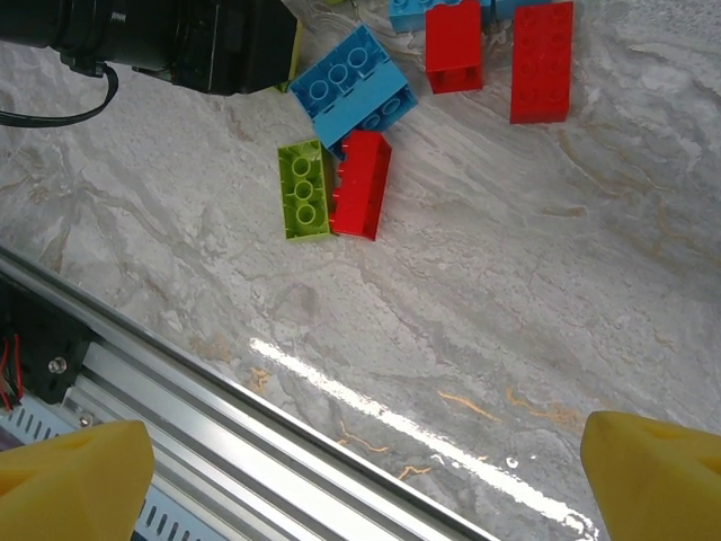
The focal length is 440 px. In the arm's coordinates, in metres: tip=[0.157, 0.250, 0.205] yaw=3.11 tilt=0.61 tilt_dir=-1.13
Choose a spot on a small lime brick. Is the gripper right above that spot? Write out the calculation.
Small lime brick: pixel (304, 189)
Where the gripper would land: (459, 354)
Offset right in the picture ≈ -0.096 m
Offset up in the picture ≈ 0.110 m
Picture right, in the arm's axes = (cos(yaw), sin(yaw)) = (cos(3.11), sin(3.11)) = (-1.000, 0.032)
Picture up, in the arm's axes = (-sin(yaw), cos(yaw)) = (-0.032, -1.000)
Move = offset right * picture right + offset up * picture up = -0.096 * (-1.000, 0.032) + 0.110 * (-0.032, -1.000) = (0.092, -0.113) m
Target = tip + move = (0.157, 0.250) + (0.092, -0.113) = (0.249, 0.137) m
Distance to move = sqrt(0.092^2 + (-0.113)^2) = 0.146 m
Lined up (within 0.02 m)? 0.146 >= 0.02, so no
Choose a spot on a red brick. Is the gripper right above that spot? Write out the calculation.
Red brick: pixel (363, 186)
Where the gripper would land: (459, 354)
Offset right in the picture ≈ -0.050 m
Offset up in the picture ≈ 0.103 m
Picture right, in the arm's axes = (cos(yaw), sin(yaw)) = (cos(3.11), sin(3.11)) = (-1.000, 0.032)
Picture up, in the arm's axes = (-sin(yaw), cos(yaw)) = (-0.032, -1.000)
Move = offset right * picture right + offset up * picture up = -0.050 * (-1.000, 0.032) + 0.103 * (-0.032, -1.000) = (0.047, -0.105) m
Target = tip + move = (0.157, 0.250) + (0.047, -0.105) = (0.204, 0.145) m
Distance to move = sqrt(0.047^2 + (-0.105)^2) = 0.115 m
Lined up (within 0.02 m)? 0.115 >= 0.02, so no
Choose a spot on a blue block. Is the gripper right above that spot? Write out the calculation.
Blue block: pixel (349, 85)
Where the gripper would land: (459, 354)
Offset right in the picture ≈ -0.061 m
Offset up in the picture ≈ 0.174 m
Picture right, in the arm's axes = (cos(yaw), sin(yaw)) = (cos(3.11), sin(3.11)) = (-1.000, 0.032)
Picture up, in the arm's axes = (-sin(yaw), cos(yaw)) = (-0.032, -1.000)
Move = offset right * picture right + offset up * picture up = -0.061 * (-1.000, 0.032) + 0.174 * (-0.032, -1.000) = (0.055, -0.176) m
Target = tip + move = (0.157, 0.250) + (0.055, -0.176) = (0.212, 0.074) m
Distance to move = sqrt(0.055^2 + (-0.176)^2) = 0.184 m
Lined up (within 0.02 m)? 0.184 >= 0.02, so no
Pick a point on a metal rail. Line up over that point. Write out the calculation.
Metal rail: pixel (169, 389)
Where the gripper would land: (459, 354)
Offset right in the picture ≈ -0.220 m
Offset up in the picture ≈ -0.029 m
Picture right, in the arm's axes = (cos(yaw), sin(yaw)) = (cos(3.11), sin(3.11)) = (-1.000, 0.032)
Picture up, in the arm's axes = (-sin(yaw), cos(yaw)) = (-0.032, -1.000)
Move = offset right * picture right + offset up * picture up = -0.220 * (-1.000, 0.032) + (-0.029) * (-0.032, -1.000) = (0.221, 0.022) m
Target = tip + move = (0.157, 0.250) + (0.221, 0.022) = (0.378, 0.272) m
Distance to move = sqrt(0.221^2 + 0.022^2) = 0.222 m
Lined up already (within 0.02 m)? 0.222 >= 0.02, so no
